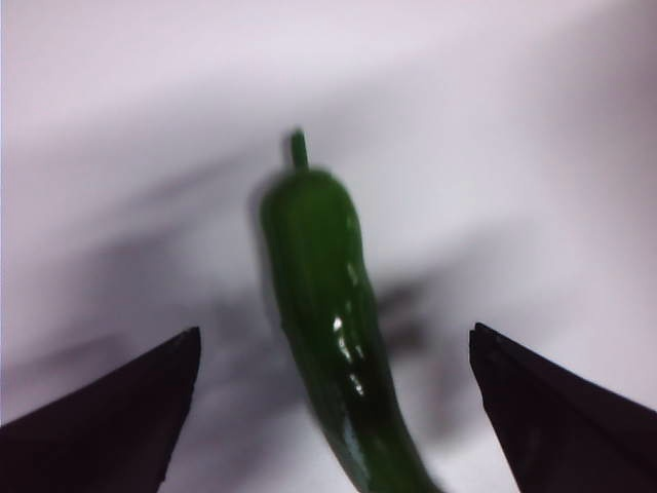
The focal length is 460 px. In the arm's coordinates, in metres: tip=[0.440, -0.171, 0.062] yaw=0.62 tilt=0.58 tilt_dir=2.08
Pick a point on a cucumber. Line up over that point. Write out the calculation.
Cucumber: at (330, 328)
Spot straight below the gripper: (333, 342)
Error right in the picture: about -0.001 m
Error up in the picture: about 0.004 m
Picture right, in the arm's axes = (cos(yaw), sin(yaw)) = (cos(0.62), sin(0.62)) = (0.814, 0.581)
Picture up, in the arm's axes = (-sin(yaw), cos(yaw)) = (-0.581, 0.814)
Move = error right * picture right + error up * picture up = -0.001 * (0.814, 0.581) + 0.004 * (-0.581, 0.814) = (-0.003, 0.003) m
Goal = tip + move = (0.440, -0.171) + (-0.003, 0.003) = (0.437, -0.168) m
Distance to move = sqrt((-0.003)^2 + 0.003^2) = 0.004 m
Lined up before the move (within 0.02 m)? 0.004 < 0.02, so yes
